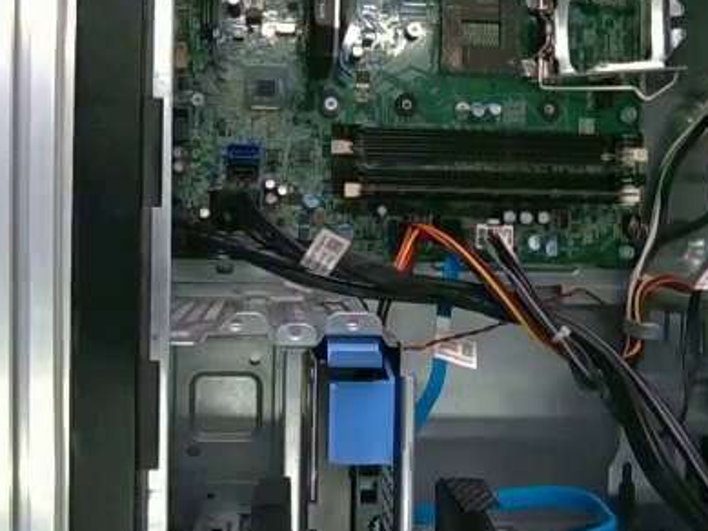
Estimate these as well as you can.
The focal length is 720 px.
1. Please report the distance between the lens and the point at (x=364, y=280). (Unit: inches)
12.0 inches
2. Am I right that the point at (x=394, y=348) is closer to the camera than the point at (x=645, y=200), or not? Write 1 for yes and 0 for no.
1
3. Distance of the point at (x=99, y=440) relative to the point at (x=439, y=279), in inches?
6.6 inches
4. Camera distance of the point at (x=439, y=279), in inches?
12.7 inches
